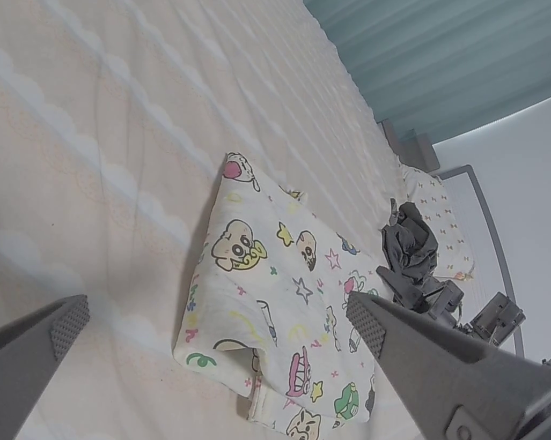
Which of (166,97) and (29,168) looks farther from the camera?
(166,97)

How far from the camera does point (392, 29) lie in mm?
1268

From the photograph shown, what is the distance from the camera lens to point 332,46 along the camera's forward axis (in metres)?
1.10

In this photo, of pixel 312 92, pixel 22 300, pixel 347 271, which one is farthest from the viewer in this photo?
pixel 312 92

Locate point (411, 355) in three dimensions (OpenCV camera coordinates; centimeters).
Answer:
(3.8, 3.8, 7.4)

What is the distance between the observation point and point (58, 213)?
12.8cm

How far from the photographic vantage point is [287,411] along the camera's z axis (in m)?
0.24

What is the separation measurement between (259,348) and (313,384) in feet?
0.35

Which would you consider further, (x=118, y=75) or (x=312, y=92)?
(x=312, y=92)

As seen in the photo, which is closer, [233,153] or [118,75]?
[118,75]

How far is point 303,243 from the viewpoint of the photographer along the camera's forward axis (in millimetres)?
289

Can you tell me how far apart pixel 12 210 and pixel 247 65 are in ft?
1.17

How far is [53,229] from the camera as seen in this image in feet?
0.41

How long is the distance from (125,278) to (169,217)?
5.8cm

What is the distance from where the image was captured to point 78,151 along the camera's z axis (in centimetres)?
14.3

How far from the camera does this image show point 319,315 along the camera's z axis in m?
0.27

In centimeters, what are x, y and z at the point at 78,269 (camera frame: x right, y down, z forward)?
(-10.8, 3.3, 13.3)

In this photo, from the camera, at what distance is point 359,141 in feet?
2.79

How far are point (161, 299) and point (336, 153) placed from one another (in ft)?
1.72

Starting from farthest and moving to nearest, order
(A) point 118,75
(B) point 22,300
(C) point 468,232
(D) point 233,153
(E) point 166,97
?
(C) point 468,232 → (D) point 233,153 → (E) point 166,97 → (A) point 118,75 → (B) point 22,300

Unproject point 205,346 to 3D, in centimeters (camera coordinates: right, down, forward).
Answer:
(-4.2, 8.4, 17.4)

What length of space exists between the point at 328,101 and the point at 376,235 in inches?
14.51

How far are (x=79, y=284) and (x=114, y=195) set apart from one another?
62 millimetres
